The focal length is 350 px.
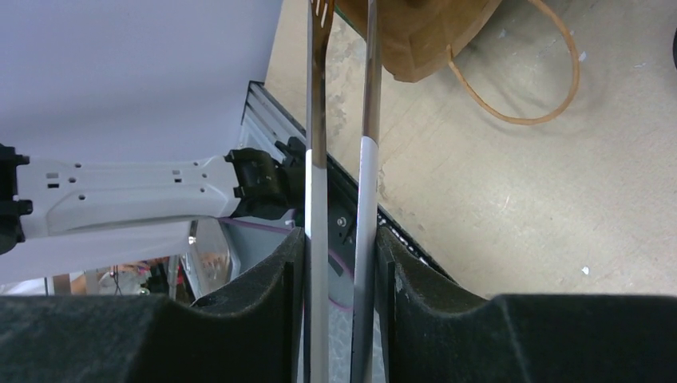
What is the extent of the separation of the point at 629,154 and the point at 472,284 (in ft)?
0.58

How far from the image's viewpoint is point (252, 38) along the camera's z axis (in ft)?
2.10

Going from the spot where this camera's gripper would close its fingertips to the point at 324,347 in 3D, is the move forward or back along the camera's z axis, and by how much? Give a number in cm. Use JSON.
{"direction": "back", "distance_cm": 2.9}

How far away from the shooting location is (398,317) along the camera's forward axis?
0.08m

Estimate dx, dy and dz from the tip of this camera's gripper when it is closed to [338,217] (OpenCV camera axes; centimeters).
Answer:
(-0.7, 1.4, 33.6)

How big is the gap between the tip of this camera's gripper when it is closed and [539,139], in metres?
0.22

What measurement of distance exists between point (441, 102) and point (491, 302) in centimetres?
34.9

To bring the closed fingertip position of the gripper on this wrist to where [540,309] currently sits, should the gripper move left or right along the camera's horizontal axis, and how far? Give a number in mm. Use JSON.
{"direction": "right", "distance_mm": 20}

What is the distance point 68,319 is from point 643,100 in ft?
1.03

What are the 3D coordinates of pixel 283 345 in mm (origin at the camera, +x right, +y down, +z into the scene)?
(-14, 34, 79)

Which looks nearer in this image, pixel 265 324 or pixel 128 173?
pixel 265 324

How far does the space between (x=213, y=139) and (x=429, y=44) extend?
545mm

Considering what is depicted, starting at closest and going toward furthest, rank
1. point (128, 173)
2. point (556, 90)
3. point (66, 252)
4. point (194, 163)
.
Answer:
point (556, 90)
point (128, 173)
point (194, 163)
point (66, 252)

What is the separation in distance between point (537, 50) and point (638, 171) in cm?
12.1

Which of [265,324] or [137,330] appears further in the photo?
[265,324]

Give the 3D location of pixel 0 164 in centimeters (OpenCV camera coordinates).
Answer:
(-29.5, -2.7, 29.2)

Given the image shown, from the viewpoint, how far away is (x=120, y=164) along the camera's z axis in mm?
354

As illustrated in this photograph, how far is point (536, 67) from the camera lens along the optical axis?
0.28 metres

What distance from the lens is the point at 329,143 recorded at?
0.51 metres

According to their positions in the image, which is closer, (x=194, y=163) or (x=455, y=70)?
(x=455, y=70)

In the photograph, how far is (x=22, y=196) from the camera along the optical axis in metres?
0.29

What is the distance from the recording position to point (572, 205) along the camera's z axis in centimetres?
27.1

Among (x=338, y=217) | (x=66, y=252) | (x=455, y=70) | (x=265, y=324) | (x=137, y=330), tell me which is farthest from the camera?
(x=66, y=252)

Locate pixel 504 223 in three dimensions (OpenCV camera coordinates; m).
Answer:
(0.147, 0.025, 0.316)

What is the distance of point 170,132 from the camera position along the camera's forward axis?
66.4 cm

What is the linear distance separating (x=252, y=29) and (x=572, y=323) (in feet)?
2.31

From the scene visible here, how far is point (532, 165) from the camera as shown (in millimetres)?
293
